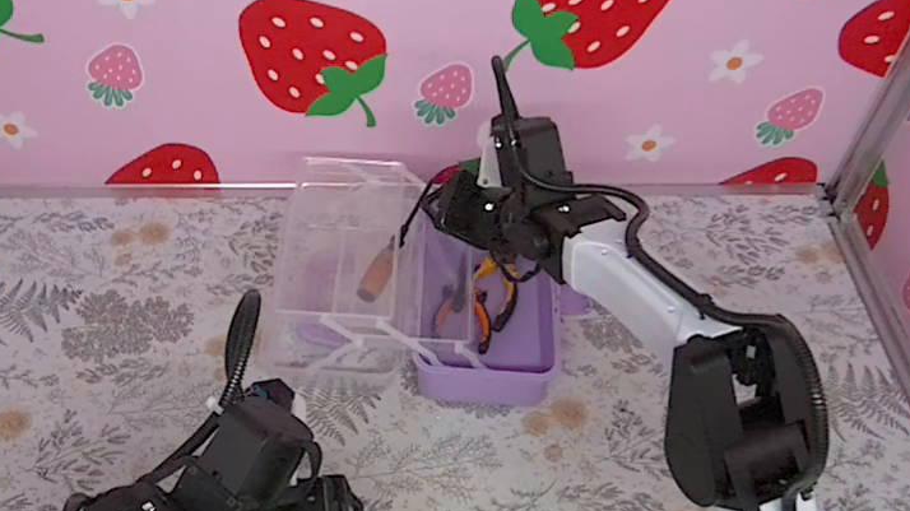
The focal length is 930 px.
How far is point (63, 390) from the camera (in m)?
1.052
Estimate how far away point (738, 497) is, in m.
0.662
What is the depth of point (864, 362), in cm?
107.3
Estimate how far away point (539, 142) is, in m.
0.873
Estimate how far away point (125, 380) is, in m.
1.057
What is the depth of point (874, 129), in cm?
118.1
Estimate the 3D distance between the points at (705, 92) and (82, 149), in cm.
80.2
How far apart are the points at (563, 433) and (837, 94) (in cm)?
56.8
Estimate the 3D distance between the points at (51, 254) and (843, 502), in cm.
95.3
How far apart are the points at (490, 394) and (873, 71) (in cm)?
63.2
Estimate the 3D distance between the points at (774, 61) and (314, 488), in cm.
79.3
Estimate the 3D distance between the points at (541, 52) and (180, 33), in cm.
43.1
